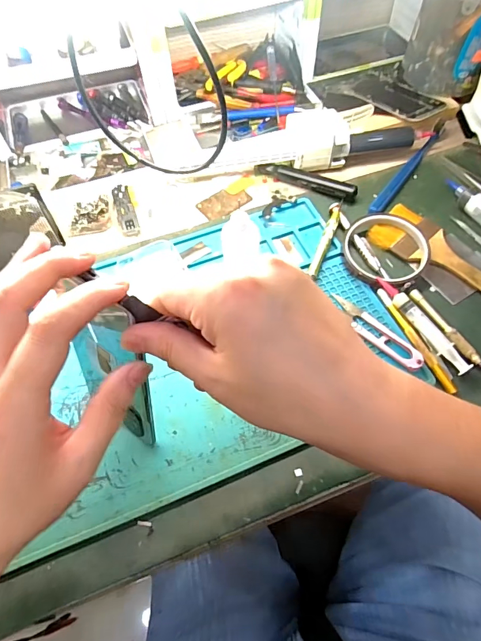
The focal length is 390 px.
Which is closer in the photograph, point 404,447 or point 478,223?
point 404,447

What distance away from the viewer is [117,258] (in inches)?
15.93

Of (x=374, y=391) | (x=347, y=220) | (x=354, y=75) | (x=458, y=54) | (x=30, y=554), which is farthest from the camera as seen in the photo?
(x=354, y=75)

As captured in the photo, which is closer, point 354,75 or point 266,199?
point 266,199

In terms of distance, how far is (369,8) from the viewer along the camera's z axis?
2.003 feet

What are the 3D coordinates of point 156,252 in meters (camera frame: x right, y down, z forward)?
(-0.088, -0.072, 0.415)

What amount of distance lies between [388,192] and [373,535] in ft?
1.445

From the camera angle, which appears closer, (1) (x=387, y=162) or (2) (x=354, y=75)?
(1) (x=387, y=162)

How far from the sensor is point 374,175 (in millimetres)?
481

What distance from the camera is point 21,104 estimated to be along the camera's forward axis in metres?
0.555

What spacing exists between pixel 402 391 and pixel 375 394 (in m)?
0.017

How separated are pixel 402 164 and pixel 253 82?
23.1 centimetres

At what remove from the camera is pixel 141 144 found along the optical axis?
1.683 feet

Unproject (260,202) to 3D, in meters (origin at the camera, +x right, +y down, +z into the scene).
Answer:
(0.023, -0.139, 0.464)

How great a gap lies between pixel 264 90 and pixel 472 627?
2.261 feet

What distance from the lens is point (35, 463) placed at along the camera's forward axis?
0.602ft

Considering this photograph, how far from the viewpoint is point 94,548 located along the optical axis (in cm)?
28.9

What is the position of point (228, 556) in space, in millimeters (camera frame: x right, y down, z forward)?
(-14, 282, 472)

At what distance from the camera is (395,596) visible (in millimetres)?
473

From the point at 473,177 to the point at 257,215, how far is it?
0.856ft

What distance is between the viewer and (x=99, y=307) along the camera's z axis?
194 millimetres

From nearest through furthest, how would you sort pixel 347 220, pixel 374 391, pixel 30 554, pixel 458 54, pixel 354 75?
pixel 374 391, pixel 30 554, pixel 347 220, pixel 458 54, pixel 354 75

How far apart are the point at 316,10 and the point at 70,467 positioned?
571 millimetres
